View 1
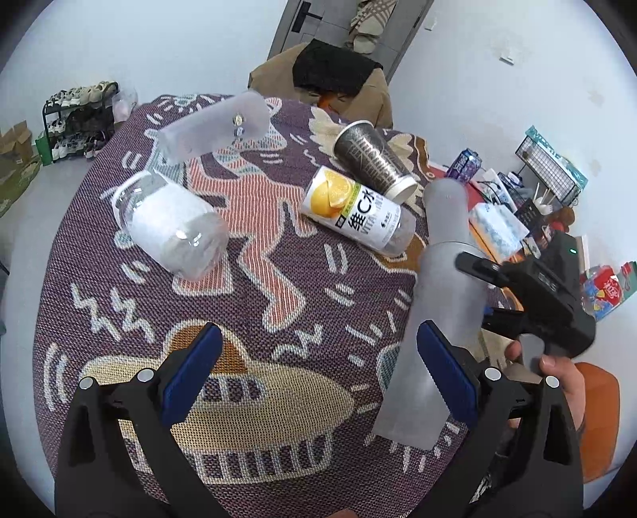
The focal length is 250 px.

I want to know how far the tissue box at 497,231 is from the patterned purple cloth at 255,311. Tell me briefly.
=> Roughly 0.510 m.
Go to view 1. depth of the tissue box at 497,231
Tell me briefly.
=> About 0.430 m from the camera.
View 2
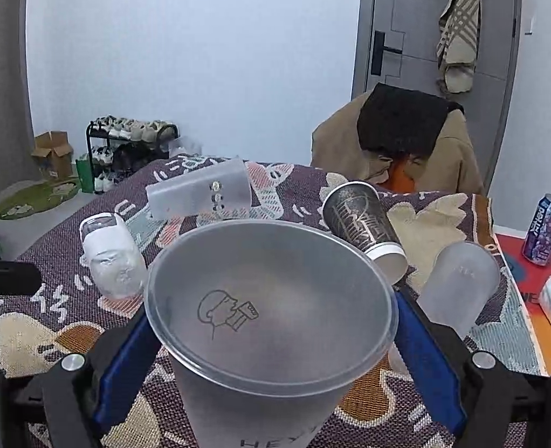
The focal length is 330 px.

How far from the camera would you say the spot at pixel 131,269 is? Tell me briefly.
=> That's 0.331 m.
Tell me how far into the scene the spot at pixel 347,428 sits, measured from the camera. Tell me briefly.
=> About 0.233 m.
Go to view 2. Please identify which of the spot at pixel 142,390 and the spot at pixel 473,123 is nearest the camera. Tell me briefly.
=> The spot at pixel 142,390 is closest.
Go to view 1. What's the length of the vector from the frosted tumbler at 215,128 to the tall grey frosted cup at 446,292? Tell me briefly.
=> About 0.341 m apart.
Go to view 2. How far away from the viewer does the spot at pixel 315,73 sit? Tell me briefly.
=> It's about 1.642 m away.
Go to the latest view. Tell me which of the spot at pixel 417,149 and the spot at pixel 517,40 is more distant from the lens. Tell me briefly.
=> Farther: the spot at pixel 517,40
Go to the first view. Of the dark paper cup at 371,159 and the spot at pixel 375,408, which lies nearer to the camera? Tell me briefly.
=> The spot at pixel 375,408 is in front.
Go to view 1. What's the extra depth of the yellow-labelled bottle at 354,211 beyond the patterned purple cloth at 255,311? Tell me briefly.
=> 0.052 m, approximately.
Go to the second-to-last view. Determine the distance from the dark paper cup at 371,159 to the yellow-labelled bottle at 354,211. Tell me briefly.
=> roughly 0.138 m
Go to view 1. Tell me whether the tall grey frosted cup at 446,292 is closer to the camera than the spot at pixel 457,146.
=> yep
